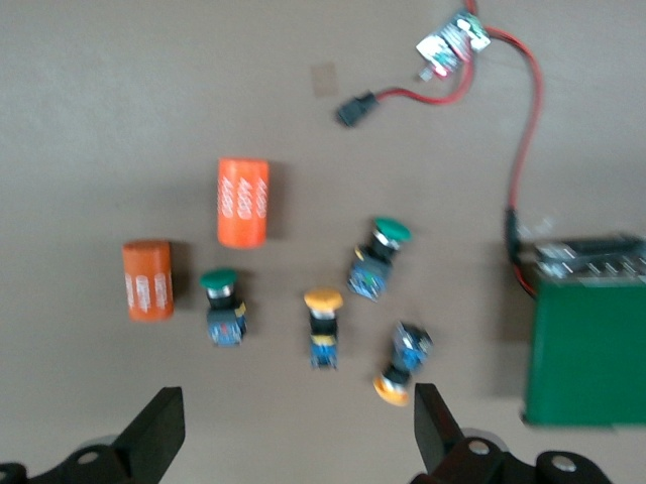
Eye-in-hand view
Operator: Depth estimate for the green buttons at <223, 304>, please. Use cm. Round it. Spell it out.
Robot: forty-one centimetres
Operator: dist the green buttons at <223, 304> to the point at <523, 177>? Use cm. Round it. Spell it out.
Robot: thirty-three centimetres
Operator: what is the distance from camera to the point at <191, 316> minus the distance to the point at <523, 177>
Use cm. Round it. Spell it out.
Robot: seven centimetres
